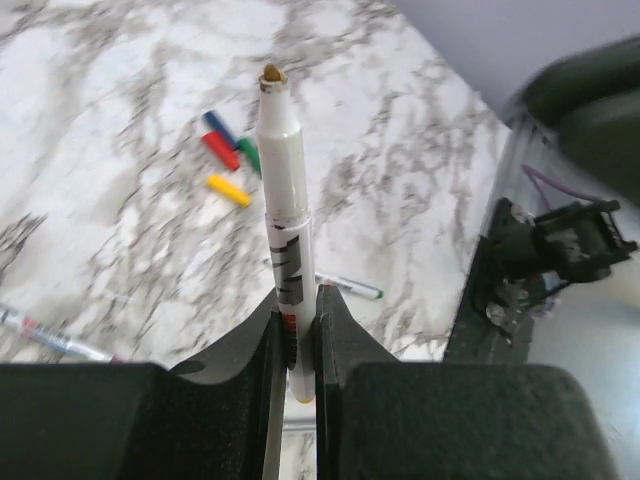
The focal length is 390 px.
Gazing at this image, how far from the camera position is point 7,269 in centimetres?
25.7

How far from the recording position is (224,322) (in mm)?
320

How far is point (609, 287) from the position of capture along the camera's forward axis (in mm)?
672

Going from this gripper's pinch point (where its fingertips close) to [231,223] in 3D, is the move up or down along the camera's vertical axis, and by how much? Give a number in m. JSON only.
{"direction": "up", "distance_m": 0.038}

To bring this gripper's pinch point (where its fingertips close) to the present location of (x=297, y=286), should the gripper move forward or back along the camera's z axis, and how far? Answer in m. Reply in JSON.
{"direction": "back", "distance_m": 0.053}

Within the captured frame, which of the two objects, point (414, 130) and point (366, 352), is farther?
point (414, 130)

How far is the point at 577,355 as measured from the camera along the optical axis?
0.562m

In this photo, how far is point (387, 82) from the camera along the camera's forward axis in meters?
0.526

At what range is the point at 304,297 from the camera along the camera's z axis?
10.1 cm

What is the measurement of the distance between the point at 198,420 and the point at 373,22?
0.613 meters

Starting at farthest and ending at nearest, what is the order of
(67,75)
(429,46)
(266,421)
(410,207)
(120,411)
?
1. (429,46)
2. (410,207)
3. (67,75)
4. (266,421)
5. (120,411)

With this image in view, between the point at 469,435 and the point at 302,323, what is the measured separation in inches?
3.11

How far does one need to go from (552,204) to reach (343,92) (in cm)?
42.0

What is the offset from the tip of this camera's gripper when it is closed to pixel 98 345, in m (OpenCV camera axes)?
(-0.150, 0.051, 0.121)

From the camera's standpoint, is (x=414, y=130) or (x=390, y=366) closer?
(x=390, y=366)

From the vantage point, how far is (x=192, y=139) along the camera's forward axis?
1.162 feet

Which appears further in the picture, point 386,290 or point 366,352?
point 386,290

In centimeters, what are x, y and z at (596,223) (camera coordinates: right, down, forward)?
(28.9, -2.3, 41.1)

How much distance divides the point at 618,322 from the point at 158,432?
810mm

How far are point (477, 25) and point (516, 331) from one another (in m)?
0.459

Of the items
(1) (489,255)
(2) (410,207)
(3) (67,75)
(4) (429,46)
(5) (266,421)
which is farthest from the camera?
(4) (429,46)

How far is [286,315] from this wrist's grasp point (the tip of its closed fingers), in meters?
0.044

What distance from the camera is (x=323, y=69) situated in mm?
469

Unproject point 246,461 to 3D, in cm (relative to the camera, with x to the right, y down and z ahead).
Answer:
(-1.4, 3.8, 6.8)

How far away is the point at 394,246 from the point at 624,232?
237mm

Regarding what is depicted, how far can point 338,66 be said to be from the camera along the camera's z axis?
485 millimetres

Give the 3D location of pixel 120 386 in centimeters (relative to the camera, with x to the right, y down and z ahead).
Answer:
(-1.7, 1.2, 3.3)
